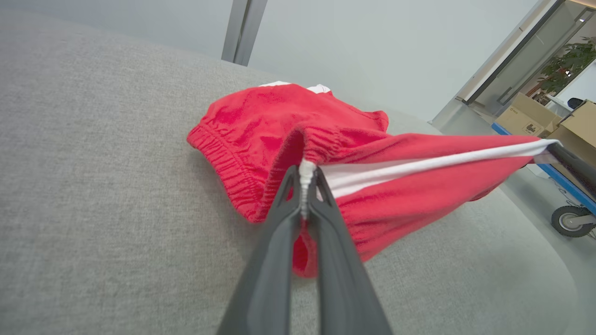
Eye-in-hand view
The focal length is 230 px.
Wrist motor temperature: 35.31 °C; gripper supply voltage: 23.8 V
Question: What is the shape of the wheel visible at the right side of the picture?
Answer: The wheel is round.

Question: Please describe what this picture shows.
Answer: A dark gripper at the bottom of the view holds part of a red and white fabric item on a grey surface, while another dark implement at the right holds an outstretched end, with cardboard boxes in the background.

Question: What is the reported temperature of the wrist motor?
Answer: The wrist motor temperature is reported as 35.31 °C.

Question: Tell me how far into the scene the point located at <223, 158> sits, measured from the camera.
Answer: Seen from the camera, the point located at <223, 158> lies at a depth of 16 centimetres.

Question: Please tell me the depth of the surface at <101, 246> as seen from the camera.
Answer: The surface at <101, 246> sits 12 centimetres from the camera.

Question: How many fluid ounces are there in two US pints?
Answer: There are 32 US fluid ounces in two US pints.

Question: Distance, the surface at <84, 133> to the point located at <223, 158>?
Answer: Going straight from the surface at <84, 133> to the point located at <223, 158> covers 10 centimetres.

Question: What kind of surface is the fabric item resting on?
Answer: It is resting on a flat, grey surface.

